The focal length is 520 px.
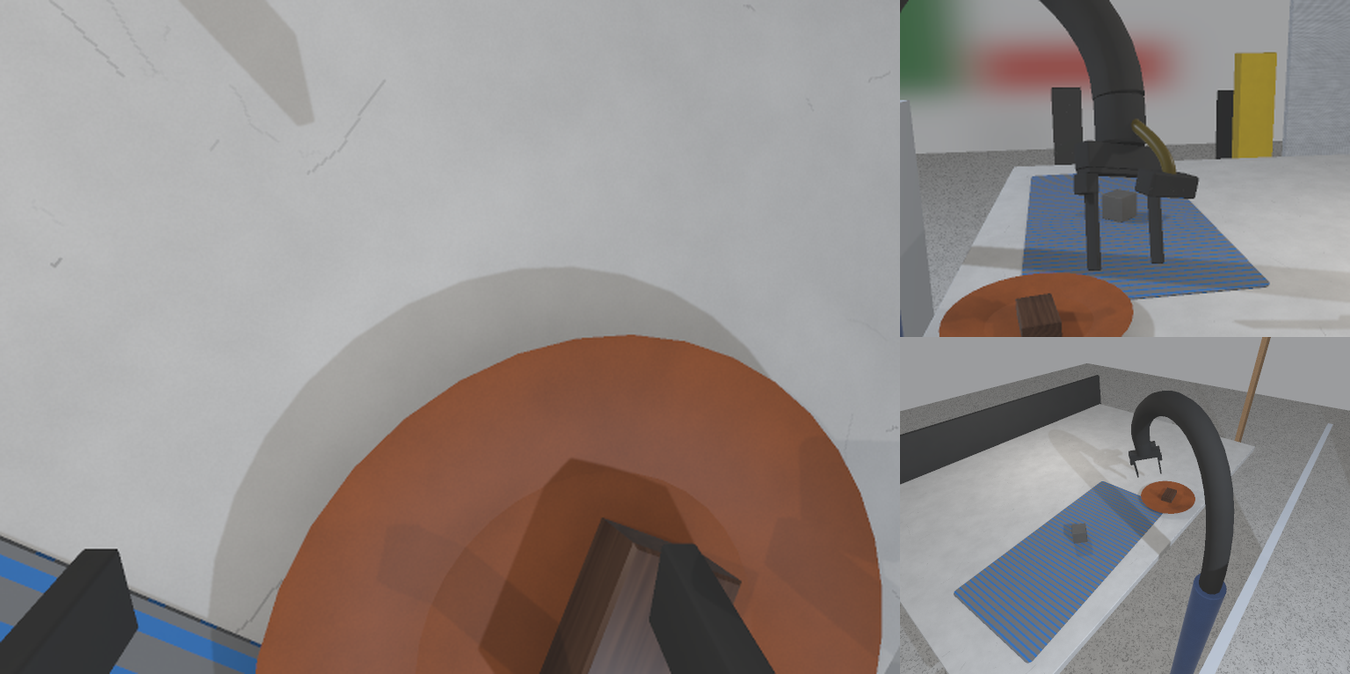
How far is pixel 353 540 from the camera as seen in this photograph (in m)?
0.147

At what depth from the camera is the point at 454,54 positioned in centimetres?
15.9

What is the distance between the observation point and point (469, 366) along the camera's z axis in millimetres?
166

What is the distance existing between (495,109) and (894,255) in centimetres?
16.9

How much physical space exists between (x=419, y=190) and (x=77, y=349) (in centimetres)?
10.3

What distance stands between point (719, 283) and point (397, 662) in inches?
6.43

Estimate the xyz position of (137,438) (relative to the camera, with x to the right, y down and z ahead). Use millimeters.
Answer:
(-86, 28, 147)

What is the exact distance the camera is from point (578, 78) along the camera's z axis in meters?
0.168

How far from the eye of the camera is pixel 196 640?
152mm

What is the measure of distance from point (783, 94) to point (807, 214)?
4.4cm

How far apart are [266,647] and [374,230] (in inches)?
4.66

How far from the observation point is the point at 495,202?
164 millimetres

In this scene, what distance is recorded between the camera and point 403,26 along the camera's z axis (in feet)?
0.508

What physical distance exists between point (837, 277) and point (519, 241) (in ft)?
0.420

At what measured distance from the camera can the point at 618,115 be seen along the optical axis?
171 millimetres

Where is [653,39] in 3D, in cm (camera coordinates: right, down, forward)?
(6.8, -10.0, 17.2)

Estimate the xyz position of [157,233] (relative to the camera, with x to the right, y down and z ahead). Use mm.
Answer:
(-80, -28, 145)

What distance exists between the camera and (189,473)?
15.0 centimetres
